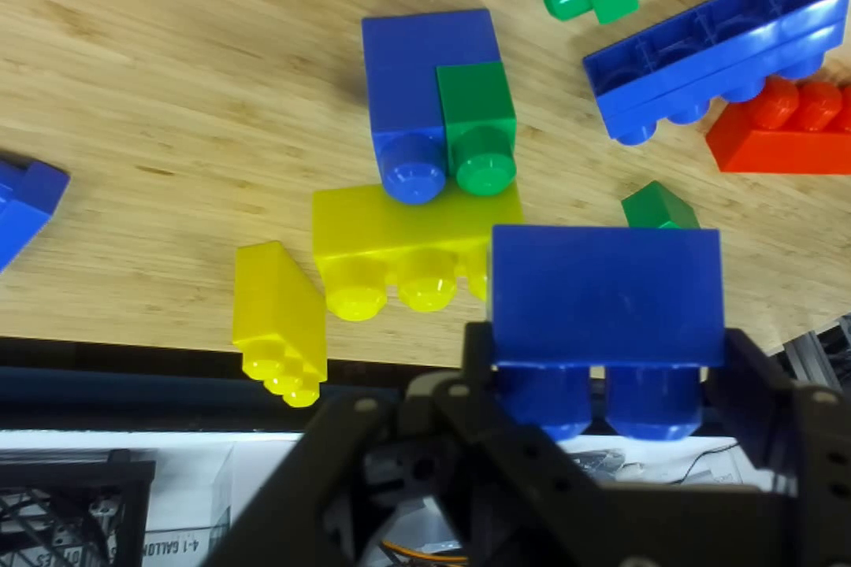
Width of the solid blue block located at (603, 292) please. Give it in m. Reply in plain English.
Around 0.038 m, I'd say.
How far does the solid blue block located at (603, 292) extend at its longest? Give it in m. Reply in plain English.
close to 0.062 m
